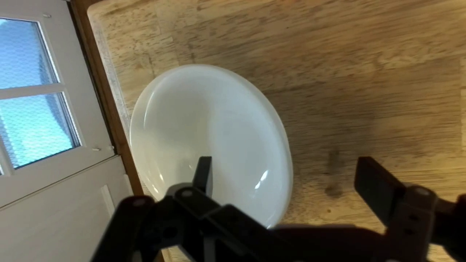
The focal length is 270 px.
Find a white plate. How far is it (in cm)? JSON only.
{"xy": [204, 115], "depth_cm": 22.4}
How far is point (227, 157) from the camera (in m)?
0.232
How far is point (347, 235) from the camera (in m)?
0.092
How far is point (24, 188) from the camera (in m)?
1.052
